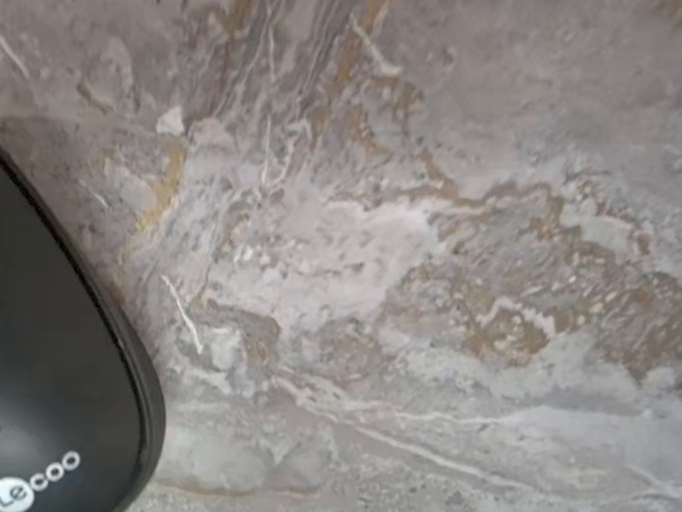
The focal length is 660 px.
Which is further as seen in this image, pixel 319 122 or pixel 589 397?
pixel 589 397

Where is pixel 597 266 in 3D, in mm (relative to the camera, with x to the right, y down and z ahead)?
(60, 2, 206)

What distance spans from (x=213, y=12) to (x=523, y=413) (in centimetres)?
14.1

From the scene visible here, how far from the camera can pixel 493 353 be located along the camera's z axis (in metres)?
0.204

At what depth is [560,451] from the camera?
23.0 cm

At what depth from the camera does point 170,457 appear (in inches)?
6.76

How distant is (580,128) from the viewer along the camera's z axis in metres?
0.187

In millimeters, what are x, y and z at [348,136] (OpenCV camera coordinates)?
(0, -25, 160)

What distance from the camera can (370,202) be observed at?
16.9 cm

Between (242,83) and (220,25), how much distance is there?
0.012 m

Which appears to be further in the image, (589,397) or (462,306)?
(589,397)

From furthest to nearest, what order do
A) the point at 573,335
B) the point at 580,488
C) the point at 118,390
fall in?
the point at 580,488 > the point at 573,335 > the point at 118,390

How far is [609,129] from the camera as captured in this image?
190 mm

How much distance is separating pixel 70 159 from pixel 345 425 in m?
0.103

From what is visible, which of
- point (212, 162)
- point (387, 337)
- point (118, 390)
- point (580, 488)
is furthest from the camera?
point (580, 488)

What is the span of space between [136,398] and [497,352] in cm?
10.8

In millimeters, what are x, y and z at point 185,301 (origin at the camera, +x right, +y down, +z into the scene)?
(-37, 10, 156)

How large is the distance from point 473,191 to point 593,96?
32 mm

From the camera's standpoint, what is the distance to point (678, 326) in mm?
228

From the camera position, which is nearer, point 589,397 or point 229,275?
point 229,275

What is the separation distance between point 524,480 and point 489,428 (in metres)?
0.025

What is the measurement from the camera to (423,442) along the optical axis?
0.206 metres

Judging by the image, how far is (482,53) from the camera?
0.167 metres
